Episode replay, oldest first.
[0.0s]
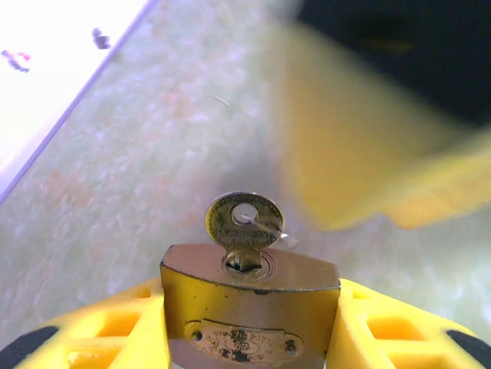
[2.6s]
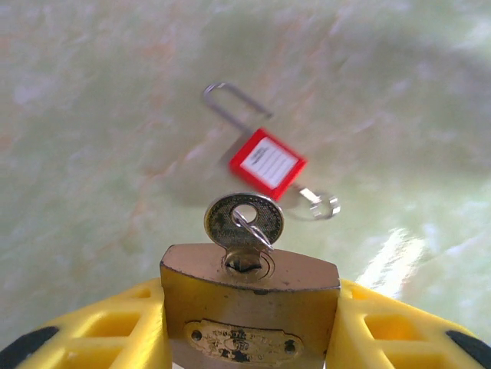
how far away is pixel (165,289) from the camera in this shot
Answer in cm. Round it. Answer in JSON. {"value_cm": 8}
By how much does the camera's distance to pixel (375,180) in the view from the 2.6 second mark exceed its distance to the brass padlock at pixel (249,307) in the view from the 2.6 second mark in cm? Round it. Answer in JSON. {"value_cm": 17}
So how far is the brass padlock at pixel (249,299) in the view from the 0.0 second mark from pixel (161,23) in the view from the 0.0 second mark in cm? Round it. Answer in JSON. {"value_cm": 61}
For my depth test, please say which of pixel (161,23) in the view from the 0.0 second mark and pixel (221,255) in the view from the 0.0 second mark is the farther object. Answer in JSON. {"value": "pixel (161,23) in the view from the 0.0 second mark"}
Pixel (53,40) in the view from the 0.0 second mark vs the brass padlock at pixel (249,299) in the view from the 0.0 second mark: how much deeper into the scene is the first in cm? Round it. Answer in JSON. {"value_cm": 45}
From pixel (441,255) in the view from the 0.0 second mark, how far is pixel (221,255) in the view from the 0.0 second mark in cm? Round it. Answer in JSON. {"value_cm": 22}
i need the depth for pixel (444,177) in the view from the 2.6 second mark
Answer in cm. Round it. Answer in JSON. {"value_cm": 25}
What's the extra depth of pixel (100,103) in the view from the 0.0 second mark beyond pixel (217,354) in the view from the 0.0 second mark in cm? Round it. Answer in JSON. {"value_cm": 44}
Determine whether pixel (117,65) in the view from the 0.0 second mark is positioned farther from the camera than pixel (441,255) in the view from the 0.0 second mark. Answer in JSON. {"value": true}
